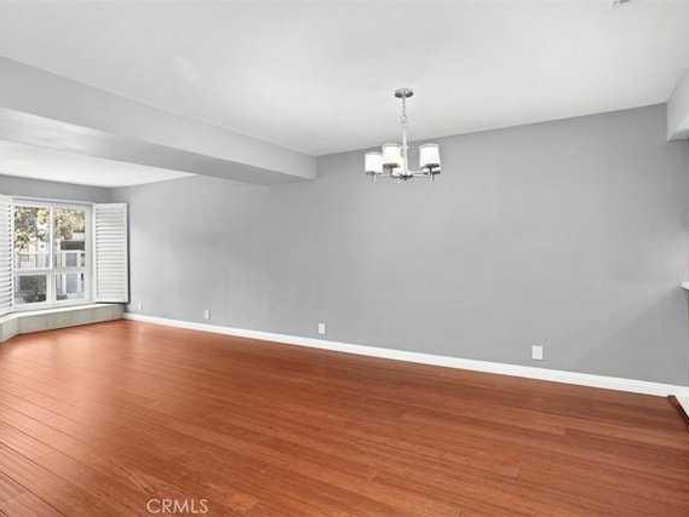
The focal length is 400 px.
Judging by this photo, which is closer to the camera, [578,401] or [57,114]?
[57,114]

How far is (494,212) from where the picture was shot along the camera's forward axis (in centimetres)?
436

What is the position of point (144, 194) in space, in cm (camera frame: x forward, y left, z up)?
(756, 386, 124)

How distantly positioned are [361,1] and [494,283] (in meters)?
3.16

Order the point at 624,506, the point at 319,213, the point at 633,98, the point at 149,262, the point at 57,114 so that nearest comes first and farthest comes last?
1. the point at 624,506
2. the point at 57,114
3. the point at 633,98
4. the point at 319,213
5. the point at 149,262

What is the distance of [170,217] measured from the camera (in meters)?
7.18

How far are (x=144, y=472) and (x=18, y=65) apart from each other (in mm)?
2815

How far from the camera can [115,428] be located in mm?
2965

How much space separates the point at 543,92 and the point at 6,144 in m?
5.81

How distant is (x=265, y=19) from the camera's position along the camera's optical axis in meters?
2.23

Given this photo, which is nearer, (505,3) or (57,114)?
(505,3)

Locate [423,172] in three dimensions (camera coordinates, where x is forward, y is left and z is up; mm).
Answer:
(3222, -623, 686)

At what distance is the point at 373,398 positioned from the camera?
11.9 feet

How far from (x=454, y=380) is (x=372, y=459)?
1822 millimetres

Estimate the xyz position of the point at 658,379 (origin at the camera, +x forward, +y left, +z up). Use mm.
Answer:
(3697, -2794, -1081)

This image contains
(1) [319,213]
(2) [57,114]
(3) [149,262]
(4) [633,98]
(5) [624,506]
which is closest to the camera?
(5) [624,506]

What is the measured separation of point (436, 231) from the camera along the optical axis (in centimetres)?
467

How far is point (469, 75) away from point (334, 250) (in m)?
2.88

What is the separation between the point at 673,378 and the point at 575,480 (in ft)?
6.64

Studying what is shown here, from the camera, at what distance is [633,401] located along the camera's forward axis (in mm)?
3555

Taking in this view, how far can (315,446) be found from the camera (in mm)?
2732

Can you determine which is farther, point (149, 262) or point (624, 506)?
point (149, 262)

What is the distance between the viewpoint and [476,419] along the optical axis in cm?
319
